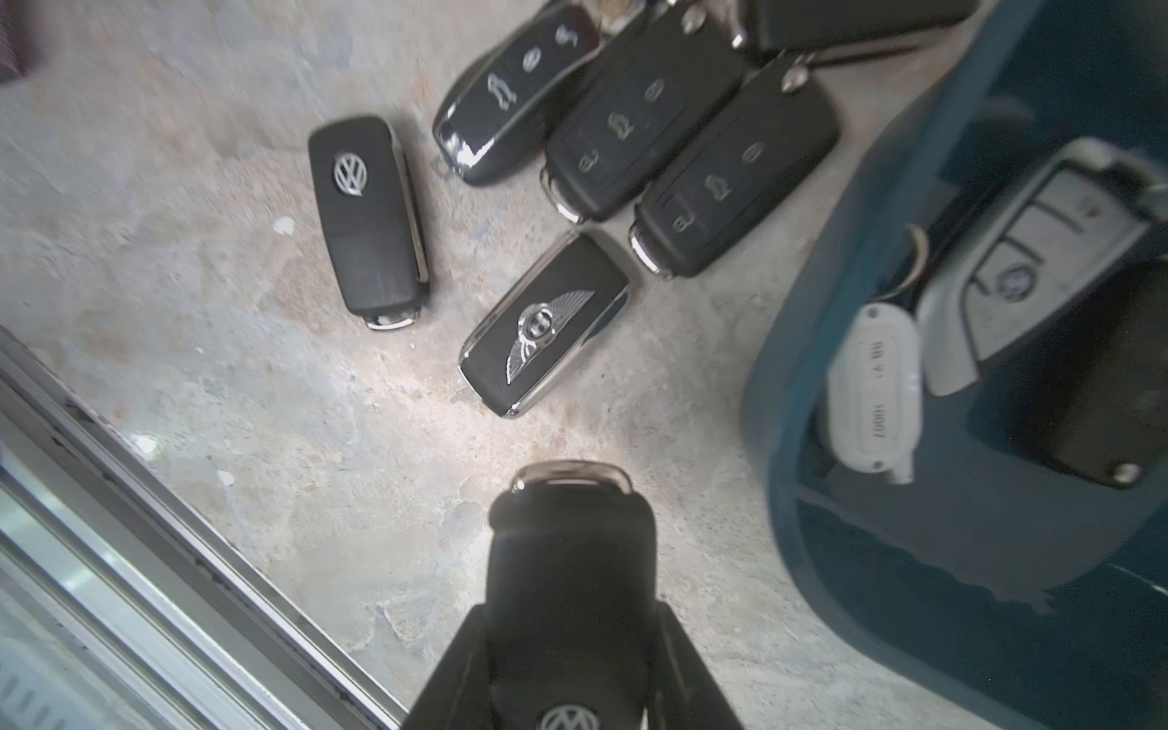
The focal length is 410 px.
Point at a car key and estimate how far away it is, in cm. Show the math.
Position in the image: (367, 206)
Edge pixels: (324, 233), (417, 215)
Size in the image = √((417 - 324)² + (233 - 215)²) = 95 px
Real size ≈ 3.6 cm
Depth = focal length · real size / size in the image = 410 · 3.6 / 95 = 15.5 cm
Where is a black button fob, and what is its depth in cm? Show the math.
Position in the image: (768, 138)
Edge pixels: (696, 137), (770, 211)
Size in the image = √((770 - 696)² + (211 - 137)²) = 105 px
Real size ≈ 3.3 cm
Depth = focal length · real size / size in the image = 410 · 3.3 / 105 = 12.9 cm
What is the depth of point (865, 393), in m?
0.14
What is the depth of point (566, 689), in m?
0.08
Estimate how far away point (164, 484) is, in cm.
19.7
